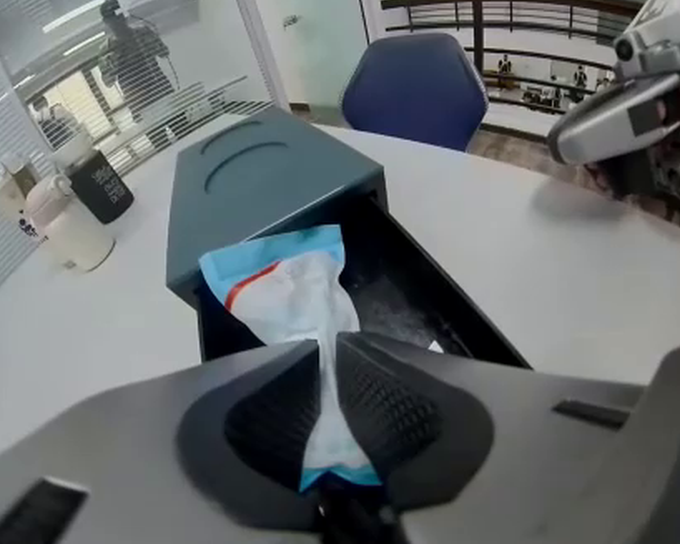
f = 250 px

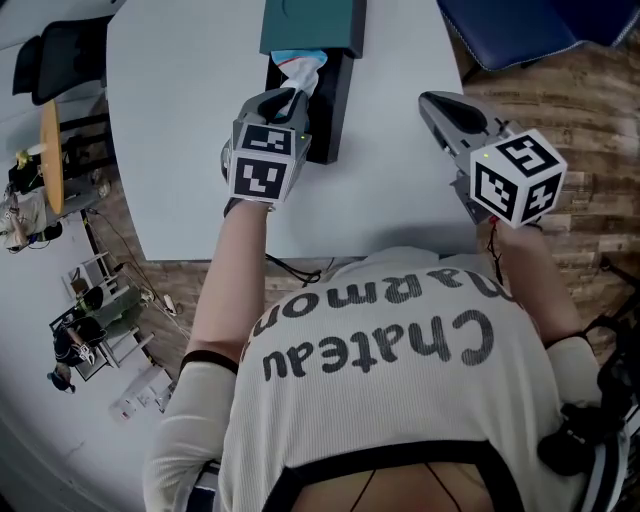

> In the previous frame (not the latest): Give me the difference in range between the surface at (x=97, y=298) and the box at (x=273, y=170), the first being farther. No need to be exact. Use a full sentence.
The range offset of the surface at (x=97, y=298) beyond the box at (x=273, y=170) is 6 cm.
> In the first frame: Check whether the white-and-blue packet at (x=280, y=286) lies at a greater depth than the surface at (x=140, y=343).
nope
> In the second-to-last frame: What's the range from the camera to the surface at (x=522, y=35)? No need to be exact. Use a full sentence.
In camera coordinates, the surface at (x=522, y=35) has a depth of 190 cm.
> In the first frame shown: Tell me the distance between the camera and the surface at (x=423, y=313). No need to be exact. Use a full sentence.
The estimated depth of the surface at (x=423, y=313) from the camera is 16 cm.
